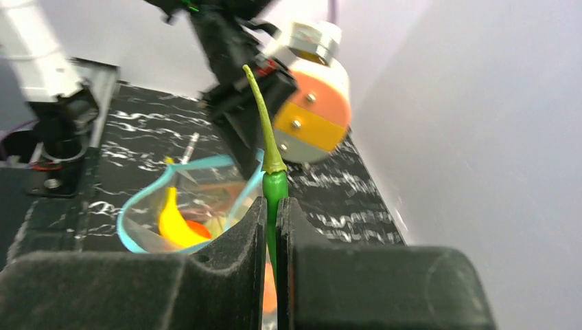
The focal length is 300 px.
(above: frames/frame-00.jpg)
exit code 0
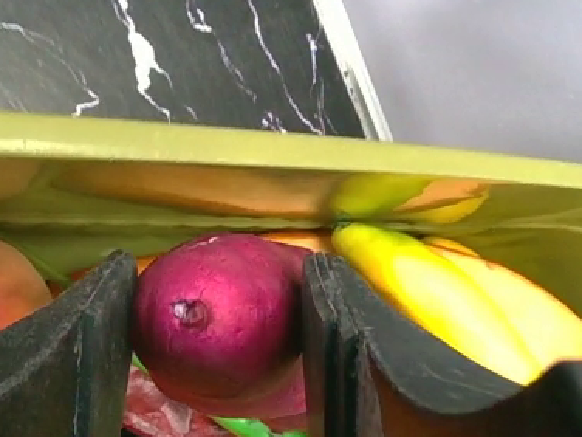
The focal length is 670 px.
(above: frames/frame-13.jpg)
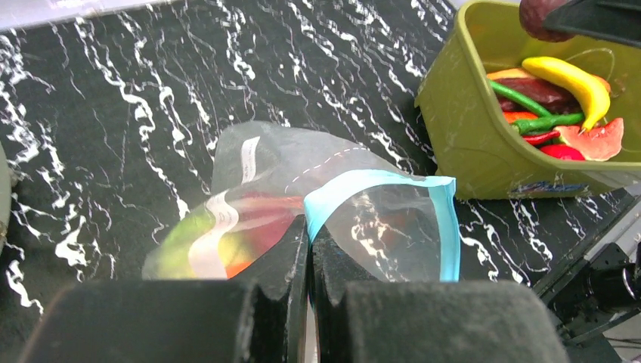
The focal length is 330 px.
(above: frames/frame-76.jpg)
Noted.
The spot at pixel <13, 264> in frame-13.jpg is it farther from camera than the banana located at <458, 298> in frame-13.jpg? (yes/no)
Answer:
No.
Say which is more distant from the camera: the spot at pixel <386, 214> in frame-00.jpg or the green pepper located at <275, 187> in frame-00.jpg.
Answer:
The spot at pixel <386, 214> in frame-00.jpg.
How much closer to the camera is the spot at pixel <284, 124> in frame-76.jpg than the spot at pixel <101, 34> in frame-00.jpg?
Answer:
19.7 centimeters.
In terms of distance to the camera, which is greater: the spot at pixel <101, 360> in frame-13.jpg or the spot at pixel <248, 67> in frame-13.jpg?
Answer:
The spot at pixel <248, 67> in frame-13.jpg.
